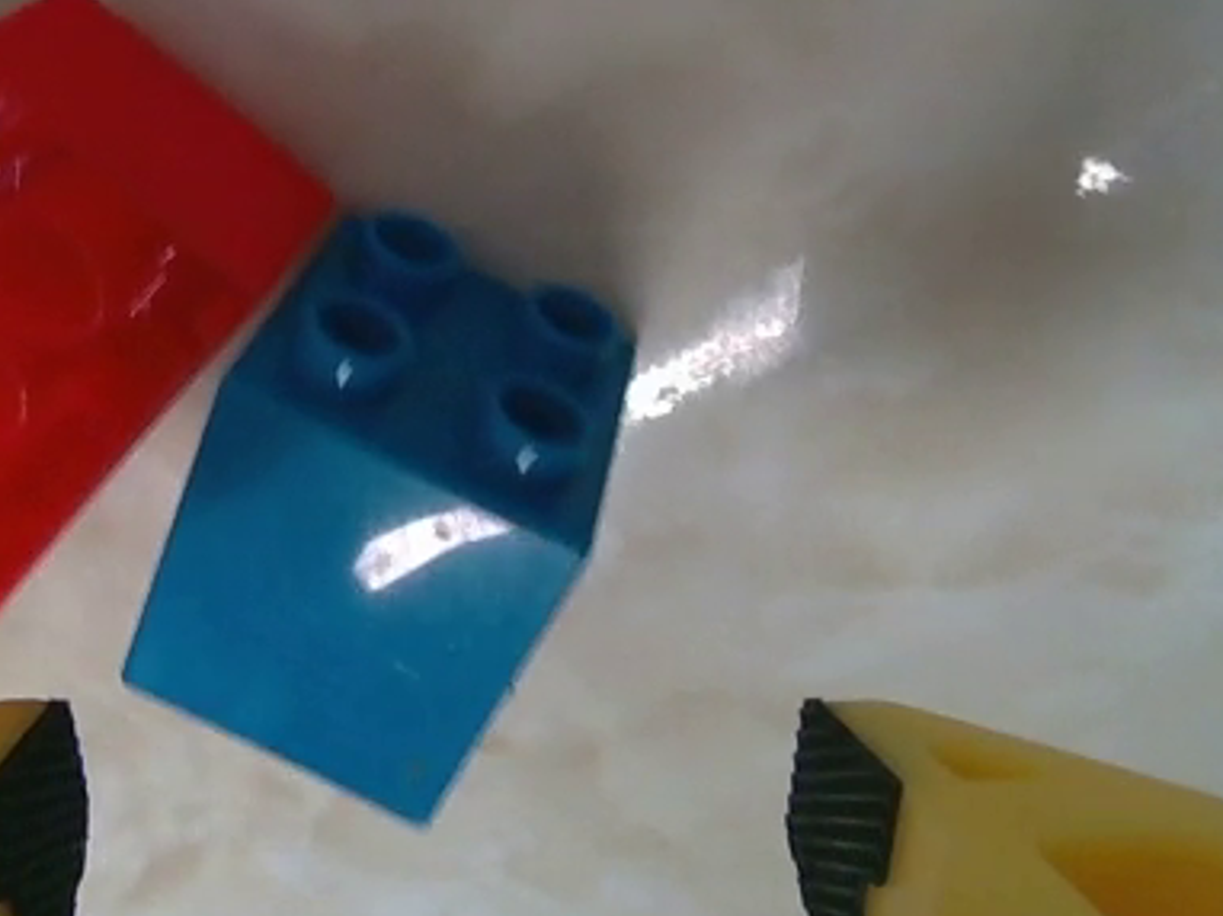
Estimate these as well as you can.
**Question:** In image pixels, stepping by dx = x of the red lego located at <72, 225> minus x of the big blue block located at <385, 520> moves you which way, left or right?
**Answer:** left

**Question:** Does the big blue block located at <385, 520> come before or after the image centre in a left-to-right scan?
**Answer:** before

